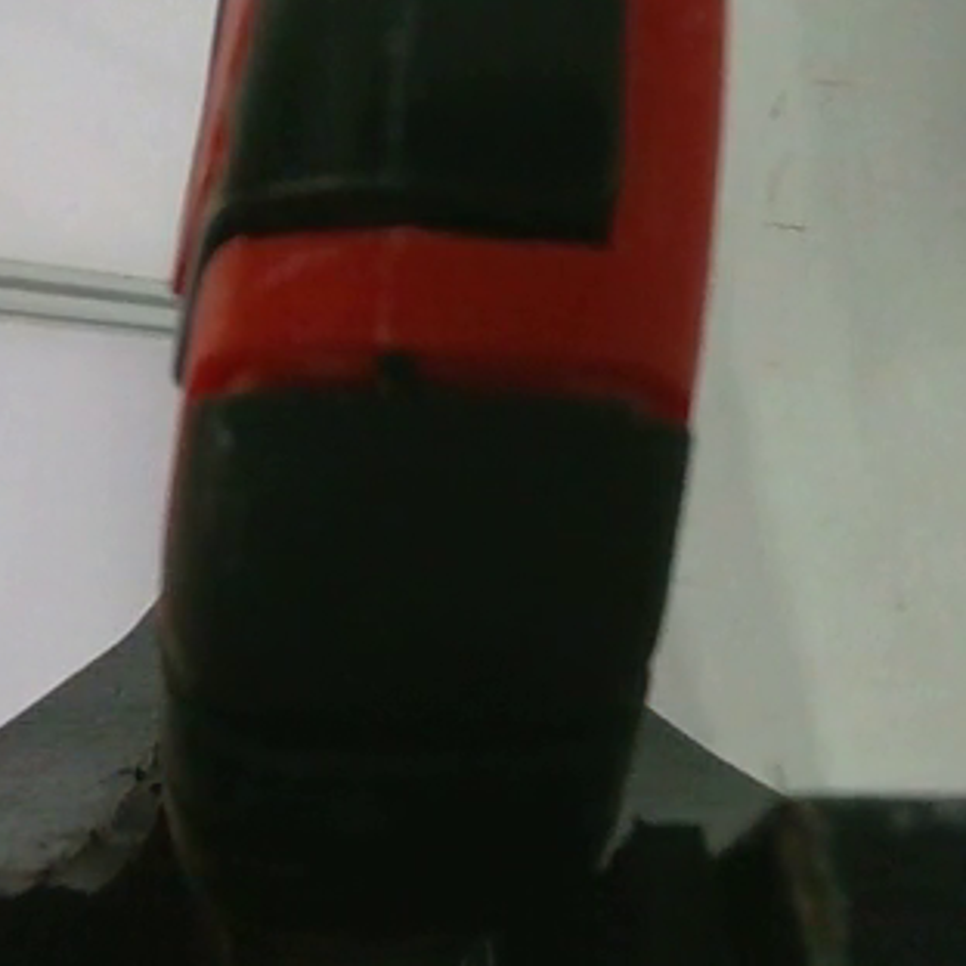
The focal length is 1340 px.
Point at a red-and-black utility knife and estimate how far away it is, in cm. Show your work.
Pixel: (465, 66)
Edges: (184, 313), (695, 367)
Apparent span = sqrt((695 - 184)^2 + (367 - 313)^2) = 514 px
Physical span ≈ 2.0 cm
Distance = focal length * physical span / apparent span = 1340 * 2.0 / 514 = 5.2 cm
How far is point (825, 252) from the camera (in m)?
0.26
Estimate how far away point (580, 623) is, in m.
0.05
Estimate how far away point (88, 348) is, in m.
0.90
